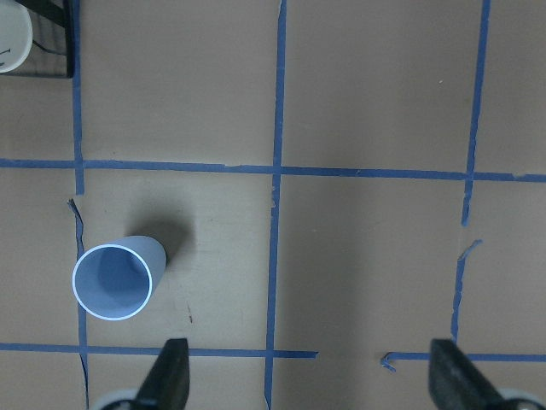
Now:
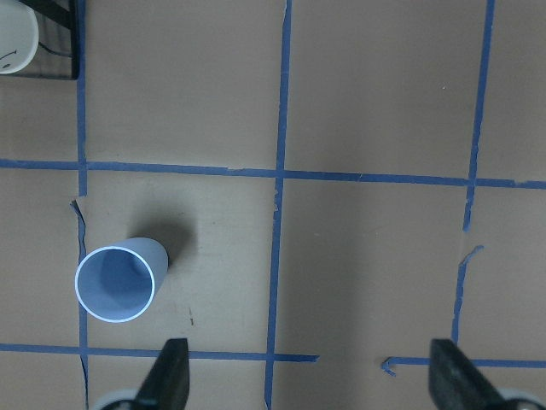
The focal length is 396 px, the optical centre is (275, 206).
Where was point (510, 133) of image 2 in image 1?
[508, 127]
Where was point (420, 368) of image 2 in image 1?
[419, 363]
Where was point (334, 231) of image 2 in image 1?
[332, 227]
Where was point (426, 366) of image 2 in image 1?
[425, 362]
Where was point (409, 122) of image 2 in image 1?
[407, 117]
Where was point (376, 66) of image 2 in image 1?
[373, 60]
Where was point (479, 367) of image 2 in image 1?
[479, 365]
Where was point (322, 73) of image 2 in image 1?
[319, 69]
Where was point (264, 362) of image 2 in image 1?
[263, 359]
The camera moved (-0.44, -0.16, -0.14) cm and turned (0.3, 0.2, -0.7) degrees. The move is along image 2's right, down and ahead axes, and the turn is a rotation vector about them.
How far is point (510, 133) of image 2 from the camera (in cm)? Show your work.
Match in image 1: (508, 127)
Lens distortion: small
Corrected for the turn = (508, 127) rotated by (-0.3, -0.2, 0.7) degrees = (507, 132)
Parallax in x = 507 − 510 = -3 px, too small to triangulate
Estimated depth ≈ 48.8 cm
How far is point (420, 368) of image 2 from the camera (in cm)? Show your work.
Match in image 1: (419, 363)
Lens distortion: small
Corrected for the turn = (419, 363) rotated by (-0.3, -0.2, 0.7) degrees = (416, 367)
Parallax in x = 416 − 420 = -4 px, too small to triangulate
Estimated depth ≈ 52.1 cm
